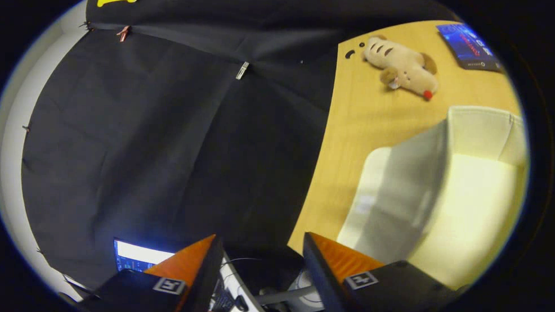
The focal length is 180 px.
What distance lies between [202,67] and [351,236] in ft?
3.023

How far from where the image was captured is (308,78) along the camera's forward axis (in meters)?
0.858

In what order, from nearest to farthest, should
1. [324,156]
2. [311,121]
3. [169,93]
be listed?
[324,156] < [169,93] < [311,121]

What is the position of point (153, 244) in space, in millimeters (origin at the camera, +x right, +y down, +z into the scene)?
(-530, 438, 577)

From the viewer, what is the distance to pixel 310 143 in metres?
0.964

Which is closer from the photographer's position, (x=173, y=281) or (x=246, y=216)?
(x=173, y=281)

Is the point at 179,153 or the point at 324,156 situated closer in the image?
the point at 324,156

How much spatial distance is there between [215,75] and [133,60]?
1.422 ft

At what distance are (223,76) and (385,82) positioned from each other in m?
0.694

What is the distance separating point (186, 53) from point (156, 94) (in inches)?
10.85

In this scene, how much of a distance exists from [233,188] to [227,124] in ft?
1.059

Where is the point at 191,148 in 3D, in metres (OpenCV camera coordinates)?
(-0.354, -0.037, 0.702)

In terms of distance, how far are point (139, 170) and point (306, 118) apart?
0.842 metres

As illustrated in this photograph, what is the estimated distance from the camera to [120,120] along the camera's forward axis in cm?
54.1

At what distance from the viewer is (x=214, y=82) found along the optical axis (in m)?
0.746

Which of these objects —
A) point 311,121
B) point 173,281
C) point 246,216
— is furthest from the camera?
point 311,121

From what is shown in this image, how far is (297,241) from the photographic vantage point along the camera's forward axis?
0.503m

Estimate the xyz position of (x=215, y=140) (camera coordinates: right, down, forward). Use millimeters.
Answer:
(-261, -79, 755)

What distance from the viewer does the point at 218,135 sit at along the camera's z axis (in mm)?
759

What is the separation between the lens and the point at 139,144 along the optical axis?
0.590m

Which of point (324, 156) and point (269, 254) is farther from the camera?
point (269, 254)

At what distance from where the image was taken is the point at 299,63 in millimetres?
798

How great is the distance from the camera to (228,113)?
78.2cm
